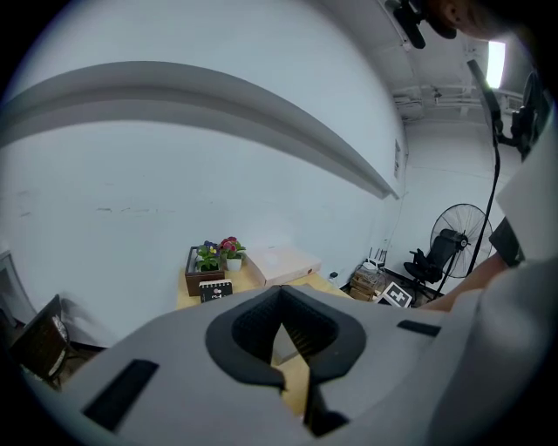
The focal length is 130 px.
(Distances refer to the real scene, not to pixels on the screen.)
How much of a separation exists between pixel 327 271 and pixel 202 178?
1.242 metres

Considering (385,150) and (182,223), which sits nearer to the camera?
(182,223)

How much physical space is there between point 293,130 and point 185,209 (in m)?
0.659

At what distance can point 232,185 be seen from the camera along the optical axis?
0.544 meters

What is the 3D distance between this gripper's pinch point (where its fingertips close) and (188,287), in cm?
41.4

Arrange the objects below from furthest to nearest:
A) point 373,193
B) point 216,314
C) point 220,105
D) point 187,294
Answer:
point 373,193 → point 220,105 → point 187,294 → point 216,314

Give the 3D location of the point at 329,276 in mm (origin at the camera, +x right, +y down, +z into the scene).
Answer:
(497, 552, 1250)

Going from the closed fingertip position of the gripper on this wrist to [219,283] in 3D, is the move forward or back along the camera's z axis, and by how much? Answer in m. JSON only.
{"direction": "forward", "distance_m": 0.259}

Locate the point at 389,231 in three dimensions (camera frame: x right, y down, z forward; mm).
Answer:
(1993, 155, 2014)

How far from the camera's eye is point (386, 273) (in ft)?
6.584

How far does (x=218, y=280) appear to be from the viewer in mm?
389

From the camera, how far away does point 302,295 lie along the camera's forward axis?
0.089m

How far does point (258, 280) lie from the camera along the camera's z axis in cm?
51.1

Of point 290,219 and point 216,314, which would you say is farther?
point 290,219

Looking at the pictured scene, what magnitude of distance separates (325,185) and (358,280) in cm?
141.9

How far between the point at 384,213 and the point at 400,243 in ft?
2.208

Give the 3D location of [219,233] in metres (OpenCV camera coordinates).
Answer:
(-0.278, 0.050, 0.564)

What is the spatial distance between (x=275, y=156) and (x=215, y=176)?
0.309m

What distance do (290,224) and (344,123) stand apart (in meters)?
0.696

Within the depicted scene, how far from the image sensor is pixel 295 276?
1.779 ft

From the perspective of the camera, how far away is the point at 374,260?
1640 millimetres

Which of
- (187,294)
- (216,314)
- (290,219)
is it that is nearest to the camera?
(216,314)

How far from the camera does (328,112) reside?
53.3 cm

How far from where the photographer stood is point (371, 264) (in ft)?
5.133

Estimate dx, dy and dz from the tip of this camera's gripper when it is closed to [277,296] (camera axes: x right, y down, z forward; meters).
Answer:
(-0.010, 0.006, -0.013)

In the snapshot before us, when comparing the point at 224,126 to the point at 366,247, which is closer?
the point at 224,126

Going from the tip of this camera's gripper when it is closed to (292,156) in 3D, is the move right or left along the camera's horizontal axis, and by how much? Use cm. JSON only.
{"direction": "right", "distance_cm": 5.7}
